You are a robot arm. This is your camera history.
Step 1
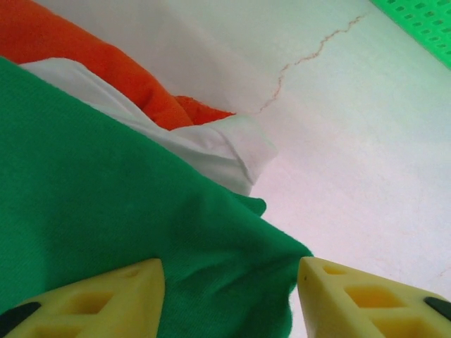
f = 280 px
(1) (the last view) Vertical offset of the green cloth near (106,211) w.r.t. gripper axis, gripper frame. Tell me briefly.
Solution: That's 2.6 cm up, gripper frame.
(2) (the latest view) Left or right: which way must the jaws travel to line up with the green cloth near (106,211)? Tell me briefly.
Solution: Left, judging by the image.
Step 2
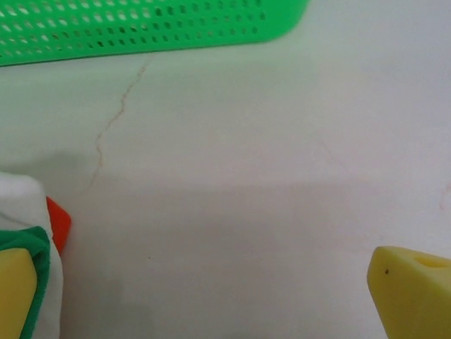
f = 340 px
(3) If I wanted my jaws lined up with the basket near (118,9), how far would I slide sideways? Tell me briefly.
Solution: That's 4.6 cm left.
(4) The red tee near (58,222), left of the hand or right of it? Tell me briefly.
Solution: left
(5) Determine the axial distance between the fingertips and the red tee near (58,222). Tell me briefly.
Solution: 5.7 cm in the pointing direction.
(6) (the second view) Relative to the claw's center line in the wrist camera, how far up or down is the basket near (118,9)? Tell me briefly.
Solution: The basket near (118,9) is 5.7 cm up.
